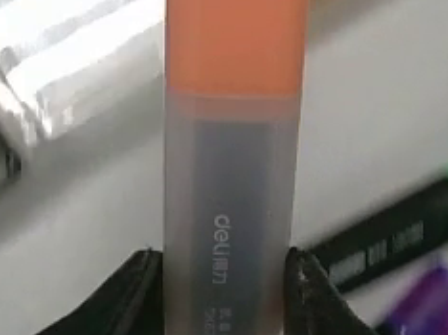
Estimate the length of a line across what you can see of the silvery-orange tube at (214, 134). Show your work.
Physical span ≈ 2.1 cm
Edge pixels: (167, 133), (295, 137)
Apparent span = √((295 - 167)² + (137 - 133)²) = 128 px
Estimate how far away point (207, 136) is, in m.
0.122
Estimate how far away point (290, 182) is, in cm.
13.0
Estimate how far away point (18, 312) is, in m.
0.263
